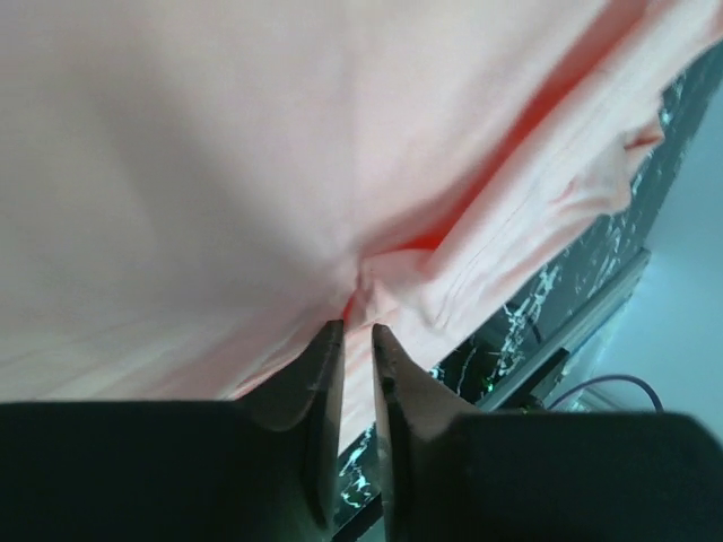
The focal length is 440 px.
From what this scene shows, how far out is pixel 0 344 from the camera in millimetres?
90

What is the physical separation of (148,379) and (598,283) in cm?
45.5

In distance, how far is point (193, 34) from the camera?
0.086m

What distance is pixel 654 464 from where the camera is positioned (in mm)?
31

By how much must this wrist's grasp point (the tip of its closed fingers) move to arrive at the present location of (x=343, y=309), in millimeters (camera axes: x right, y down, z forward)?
(-5, -7, 9)

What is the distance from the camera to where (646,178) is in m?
0.384

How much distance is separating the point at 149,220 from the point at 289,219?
0.037 metres

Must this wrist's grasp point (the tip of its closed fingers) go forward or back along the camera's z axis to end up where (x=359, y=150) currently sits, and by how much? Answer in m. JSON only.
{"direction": "back", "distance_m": 0.021}

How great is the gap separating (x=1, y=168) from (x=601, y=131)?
0.685 feet

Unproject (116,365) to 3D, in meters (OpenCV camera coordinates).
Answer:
(-0.062, 0.023, 0.110)

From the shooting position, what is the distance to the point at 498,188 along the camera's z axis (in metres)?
0.166

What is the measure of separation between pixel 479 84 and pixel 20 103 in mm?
127

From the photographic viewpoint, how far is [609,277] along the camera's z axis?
1.571 feet

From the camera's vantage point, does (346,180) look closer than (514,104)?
Yes

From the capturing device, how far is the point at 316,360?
0.338ft

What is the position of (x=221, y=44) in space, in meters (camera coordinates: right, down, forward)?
(-0.029, -0.048, 0.090)

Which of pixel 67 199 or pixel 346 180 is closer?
pixel 67 199

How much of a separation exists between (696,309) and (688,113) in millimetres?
311

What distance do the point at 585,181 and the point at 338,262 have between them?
17.7 centimetres

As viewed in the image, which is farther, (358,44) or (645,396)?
(645,396)

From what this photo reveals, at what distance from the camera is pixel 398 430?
2.51 inches

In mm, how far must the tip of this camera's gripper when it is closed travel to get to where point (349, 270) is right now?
21

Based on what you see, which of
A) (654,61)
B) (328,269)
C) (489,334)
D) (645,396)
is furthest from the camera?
(645,396)

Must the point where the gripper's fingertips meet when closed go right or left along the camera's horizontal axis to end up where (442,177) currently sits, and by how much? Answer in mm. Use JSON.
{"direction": "right", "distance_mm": 30}

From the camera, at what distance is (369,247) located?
153mm

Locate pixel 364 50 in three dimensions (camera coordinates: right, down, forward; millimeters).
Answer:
(0, -58, 113)

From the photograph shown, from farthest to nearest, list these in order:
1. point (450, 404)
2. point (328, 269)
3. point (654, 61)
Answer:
point (654, 61), point (328, 269), point (450, 404)
